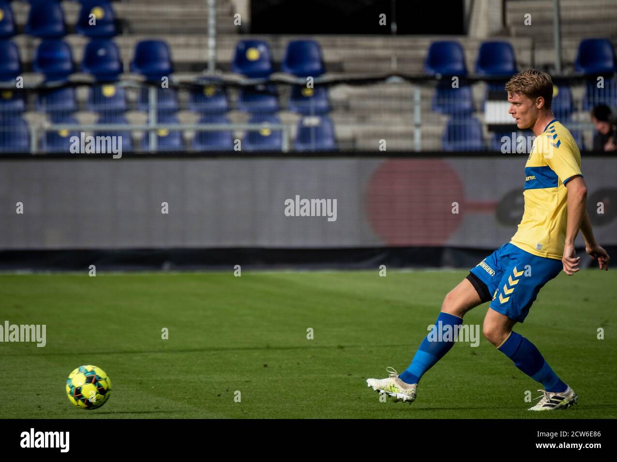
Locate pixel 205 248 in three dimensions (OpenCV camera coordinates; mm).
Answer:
(-1823, 312, 17598)

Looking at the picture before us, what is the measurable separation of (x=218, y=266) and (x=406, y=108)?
14.6 ft

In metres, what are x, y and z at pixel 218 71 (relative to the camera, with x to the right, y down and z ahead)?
(-2.09, -3.72, 23.21)

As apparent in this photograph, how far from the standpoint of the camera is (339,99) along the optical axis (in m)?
18.0

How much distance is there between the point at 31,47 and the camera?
24.2 metres

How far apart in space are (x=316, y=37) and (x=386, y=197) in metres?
8.48

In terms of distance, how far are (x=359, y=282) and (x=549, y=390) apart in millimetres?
9153

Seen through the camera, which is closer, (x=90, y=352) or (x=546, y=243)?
(x=546, y=243)

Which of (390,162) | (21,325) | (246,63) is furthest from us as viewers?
(246,63)

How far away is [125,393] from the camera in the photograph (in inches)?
309

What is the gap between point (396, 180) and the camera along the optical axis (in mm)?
17590

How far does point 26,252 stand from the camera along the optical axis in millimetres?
17417

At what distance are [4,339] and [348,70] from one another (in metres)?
14.9

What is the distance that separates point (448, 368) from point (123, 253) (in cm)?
979

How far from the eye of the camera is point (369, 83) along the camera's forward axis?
18.2 metres

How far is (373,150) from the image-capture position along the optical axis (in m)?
17.6

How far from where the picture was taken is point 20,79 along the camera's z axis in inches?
873

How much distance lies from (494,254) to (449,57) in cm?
1749

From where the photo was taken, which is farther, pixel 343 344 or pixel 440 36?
pixel 440 36

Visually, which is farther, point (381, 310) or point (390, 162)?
point (390, 162)

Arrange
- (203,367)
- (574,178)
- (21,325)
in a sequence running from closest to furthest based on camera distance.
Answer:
(574,178), (203,367), (21,325)

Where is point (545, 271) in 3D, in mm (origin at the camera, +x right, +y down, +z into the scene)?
(1585, 273, 6645)

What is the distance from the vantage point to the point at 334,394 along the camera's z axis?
25.4 feet
